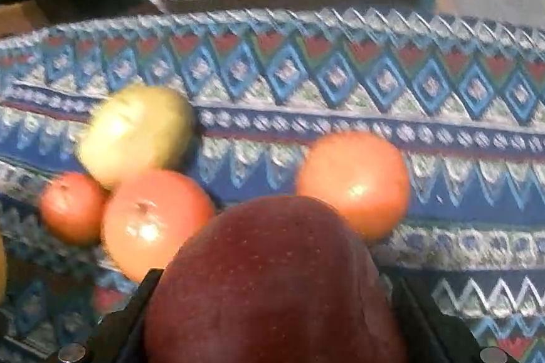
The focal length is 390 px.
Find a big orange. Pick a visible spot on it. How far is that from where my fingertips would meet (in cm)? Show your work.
Where the fingertips would meet: at (285, 286), depth ≈ 12.9 cm
Big orange: at (355, 172), depth ≈ 19.5 cm
Forward = object depth − fingertip depth = 19.5 − 12.9 = 6.6 cm
Right of the fingertips ≈ 3.6 cm
Down from the fingertips ≈ -4.0 cm
Straight-line distance = √(forward² + right² + down²) = √(6.6² + 3.6² + (-4.0)²) = 8.5 cm
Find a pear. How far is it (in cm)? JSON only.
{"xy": [143, 126], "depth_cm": 21.9}
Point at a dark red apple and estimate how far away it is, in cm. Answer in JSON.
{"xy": [275, 350], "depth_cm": 7.1}
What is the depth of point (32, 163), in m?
0.268
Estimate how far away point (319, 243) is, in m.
0.085
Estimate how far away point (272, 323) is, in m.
0.072
